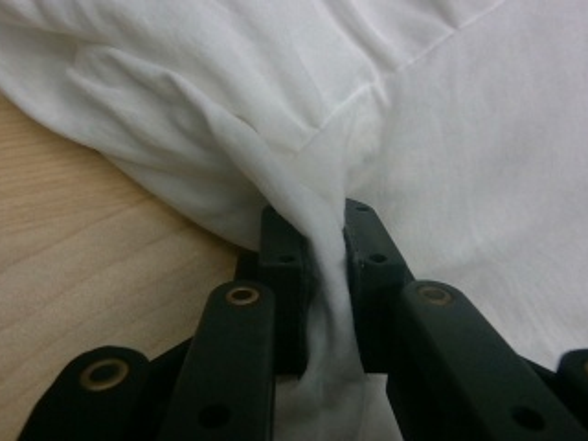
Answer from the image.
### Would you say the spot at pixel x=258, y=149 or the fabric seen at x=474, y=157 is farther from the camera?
The fabric seen at x=474, y=157.

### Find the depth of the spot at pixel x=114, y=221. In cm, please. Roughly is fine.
Roughly 11 cm.

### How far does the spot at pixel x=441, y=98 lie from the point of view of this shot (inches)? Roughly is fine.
I'd say 6 in.

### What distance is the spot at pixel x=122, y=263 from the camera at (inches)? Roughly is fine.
About 4 in from the camera.

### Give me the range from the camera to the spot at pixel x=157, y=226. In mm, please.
Its depth is about 113 mm.

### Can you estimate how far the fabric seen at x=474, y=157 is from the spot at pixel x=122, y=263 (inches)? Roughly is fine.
5 in or so.

